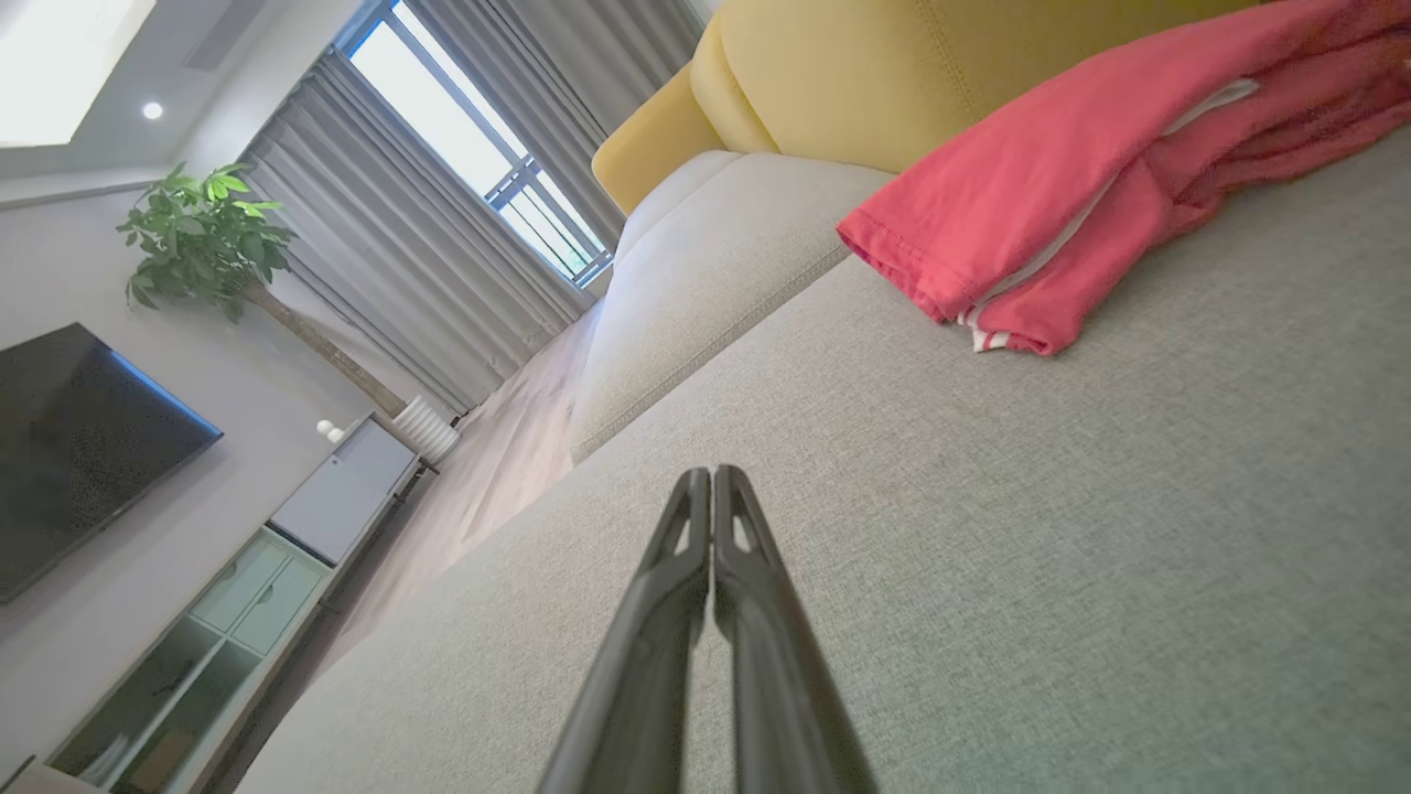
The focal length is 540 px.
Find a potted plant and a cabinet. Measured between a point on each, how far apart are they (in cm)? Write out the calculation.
Potted plant: at (204, 233), depth ≈ 255.7 cm
Cabinet: at (332, 497), depth ≈ 240.5 cm
Difference across the image ≈ 149.2 cm
Depth difference = 255.7 − 240.5 = 15.2 cm
Total distance = √(difference across the image² + depth difference²) = √(149.2² + 15.2²) = 150.0 cm
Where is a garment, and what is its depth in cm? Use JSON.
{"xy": [1102, 188], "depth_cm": 21.0}
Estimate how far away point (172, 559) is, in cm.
203.9
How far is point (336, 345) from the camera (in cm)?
317.6
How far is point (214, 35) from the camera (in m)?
2.594
